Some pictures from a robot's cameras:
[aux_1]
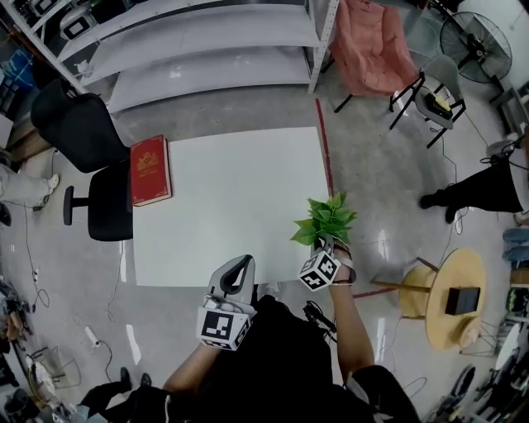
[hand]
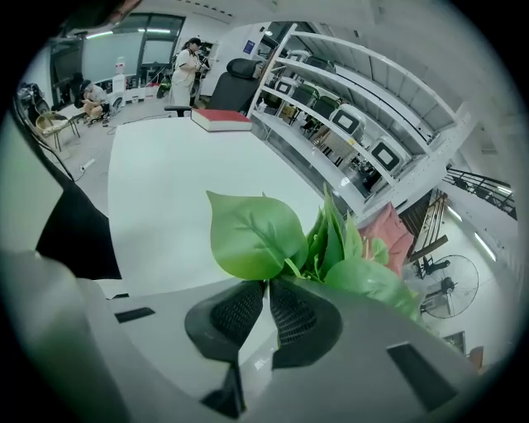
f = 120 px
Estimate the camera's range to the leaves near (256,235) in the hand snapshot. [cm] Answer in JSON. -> {"answer_cm": 9.0}
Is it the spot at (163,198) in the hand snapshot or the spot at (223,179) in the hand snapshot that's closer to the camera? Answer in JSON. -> {"answer": "spot at (163,198) in the hand snapshot"}
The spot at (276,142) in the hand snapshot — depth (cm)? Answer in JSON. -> {"answer_cm": 221.1}
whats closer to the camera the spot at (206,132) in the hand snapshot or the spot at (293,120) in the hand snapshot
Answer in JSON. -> {"answer": "spot at (206,132) in the hand snapshot"}
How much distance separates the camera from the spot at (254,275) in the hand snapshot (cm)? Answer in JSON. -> {"answer_cm": 9.1}
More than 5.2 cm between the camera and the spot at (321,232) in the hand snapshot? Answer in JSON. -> {"answer": true}
